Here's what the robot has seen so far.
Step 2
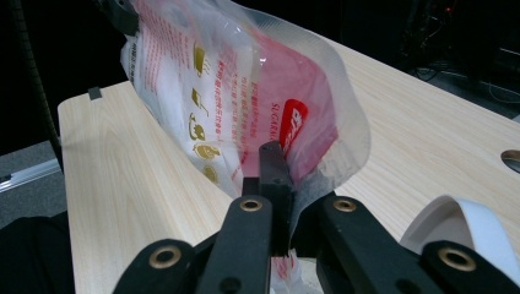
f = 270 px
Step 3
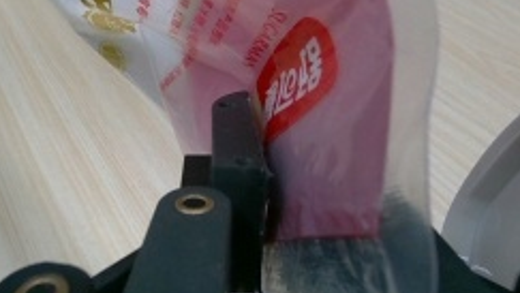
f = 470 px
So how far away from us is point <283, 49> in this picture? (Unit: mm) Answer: 88
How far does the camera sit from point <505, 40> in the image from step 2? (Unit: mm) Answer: 1488
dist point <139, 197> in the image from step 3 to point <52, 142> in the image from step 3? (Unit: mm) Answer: 81
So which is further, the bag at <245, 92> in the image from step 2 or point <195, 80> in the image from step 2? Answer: point <195, 80> in the image from step 2
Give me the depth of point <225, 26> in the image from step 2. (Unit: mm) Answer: 116
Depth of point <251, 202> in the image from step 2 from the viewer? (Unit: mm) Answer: 73
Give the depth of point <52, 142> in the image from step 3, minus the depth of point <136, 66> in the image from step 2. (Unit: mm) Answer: 124
